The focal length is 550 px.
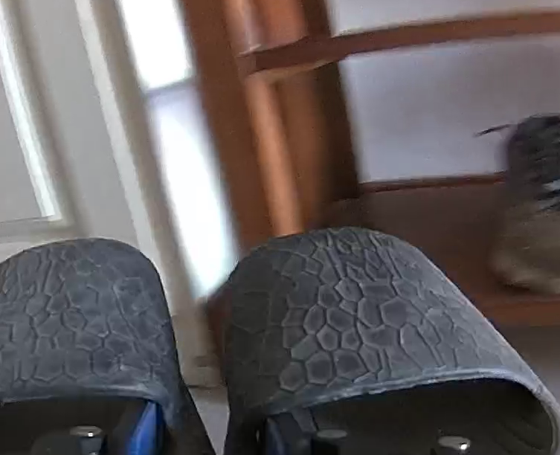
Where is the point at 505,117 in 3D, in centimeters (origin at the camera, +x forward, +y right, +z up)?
(62.3, 27.5, 13.7)

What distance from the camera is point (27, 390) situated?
9.9cm

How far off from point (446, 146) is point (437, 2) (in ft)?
0.590

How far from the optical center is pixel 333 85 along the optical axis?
668 millimetres

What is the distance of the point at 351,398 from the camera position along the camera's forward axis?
10.8 centimetres

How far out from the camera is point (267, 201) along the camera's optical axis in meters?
0.439

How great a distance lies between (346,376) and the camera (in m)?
0.107

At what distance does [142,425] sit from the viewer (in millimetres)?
100

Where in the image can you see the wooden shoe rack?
(280, 53)

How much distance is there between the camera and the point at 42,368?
4.10 inches

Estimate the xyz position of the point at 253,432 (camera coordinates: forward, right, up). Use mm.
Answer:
(109, -5, -43)

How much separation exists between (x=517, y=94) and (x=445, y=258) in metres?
0.305

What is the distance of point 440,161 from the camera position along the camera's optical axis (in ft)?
2.214
